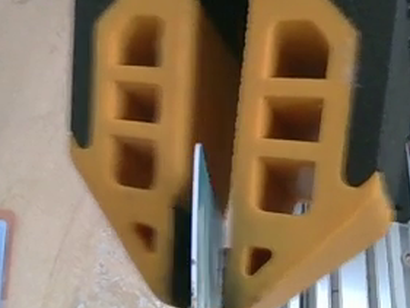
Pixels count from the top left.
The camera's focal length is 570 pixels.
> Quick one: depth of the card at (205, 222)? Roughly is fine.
roughly 0.11m
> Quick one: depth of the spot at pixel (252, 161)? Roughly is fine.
roughly 0.10m
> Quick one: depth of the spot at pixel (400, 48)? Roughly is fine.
roughly 0.10m
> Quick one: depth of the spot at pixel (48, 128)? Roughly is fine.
roughly 0.41m
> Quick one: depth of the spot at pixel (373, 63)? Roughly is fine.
roughly 0.09m
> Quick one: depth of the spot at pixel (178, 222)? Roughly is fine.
roughly 0.11m
